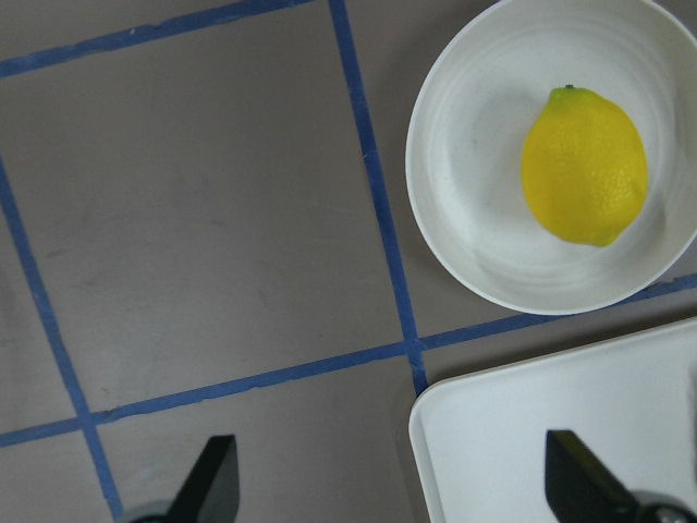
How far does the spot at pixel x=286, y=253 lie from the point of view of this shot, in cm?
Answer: I'd estimate 33.7 cm.
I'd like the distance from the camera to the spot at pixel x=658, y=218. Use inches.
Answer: Its depth is about 12.9 in.
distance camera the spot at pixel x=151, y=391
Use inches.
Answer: 13.9 in, roughly.
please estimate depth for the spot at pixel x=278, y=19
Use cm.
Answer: 30.9 cm or so.
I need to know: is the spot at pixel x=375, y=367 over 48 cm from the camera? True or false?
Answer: false
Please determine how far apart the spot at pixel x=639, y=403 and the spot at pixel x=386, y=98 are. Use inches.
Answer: I'd say 11.0 in.
